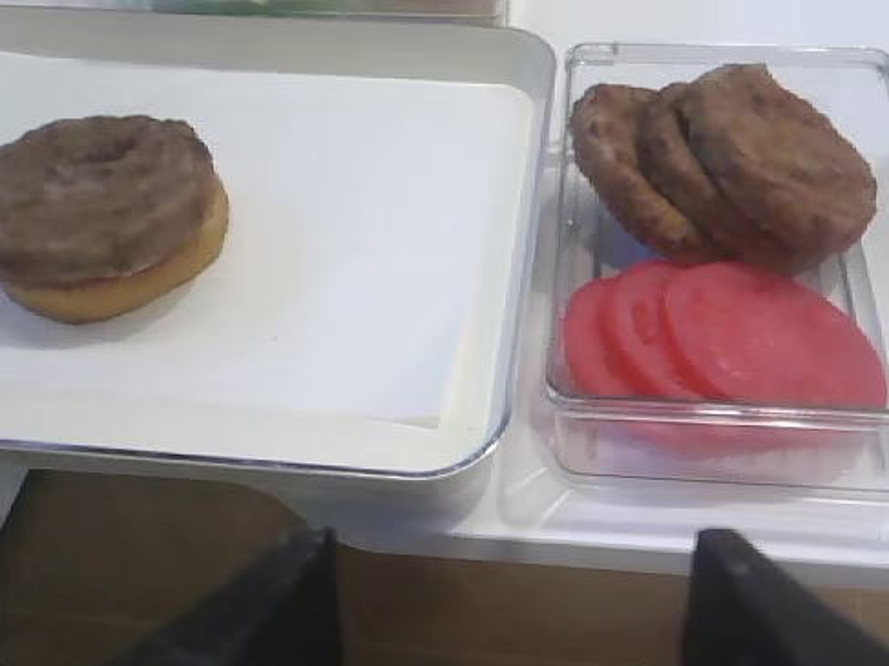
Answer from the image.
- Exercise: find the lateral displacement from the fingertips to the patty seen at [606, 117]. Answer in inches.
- It comes to 1.4in right.
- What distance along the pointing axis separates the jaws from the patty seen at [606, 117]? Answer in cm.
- That'd be 24.8cm.
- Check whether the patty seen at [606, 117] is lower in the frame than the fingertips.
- No.
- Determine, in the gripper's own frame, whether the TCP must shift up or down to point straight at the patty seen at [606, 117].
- It's up.
